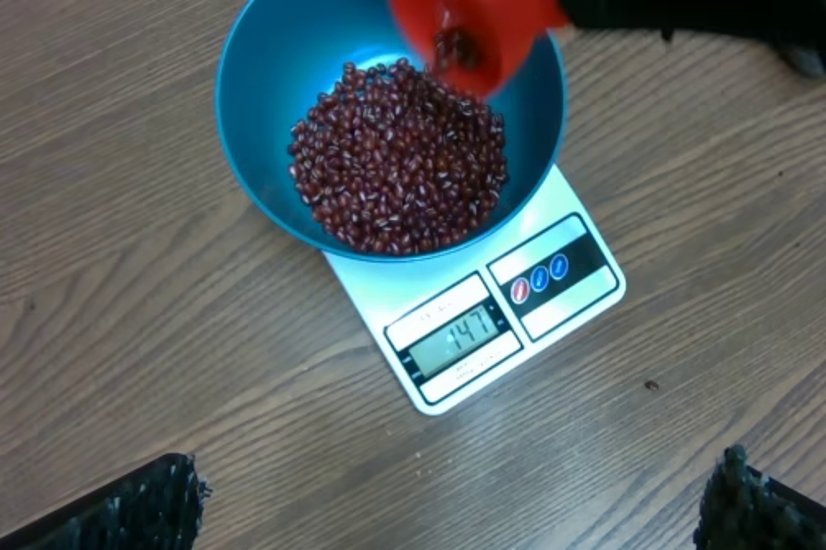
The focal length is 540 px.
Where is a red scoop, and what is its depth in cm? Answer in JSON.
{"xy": [503, 25], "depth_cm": 19.4}
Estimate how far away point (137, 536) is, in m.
0.078
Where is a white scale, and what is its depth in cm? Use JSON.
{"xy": [463, 311], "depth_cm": 32.2}
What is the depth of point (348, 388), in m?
0.331
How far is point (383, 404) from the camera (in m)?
0.330
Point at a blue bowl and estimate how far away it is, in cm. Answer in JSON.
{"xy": [291, 41], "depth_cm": 28.7}
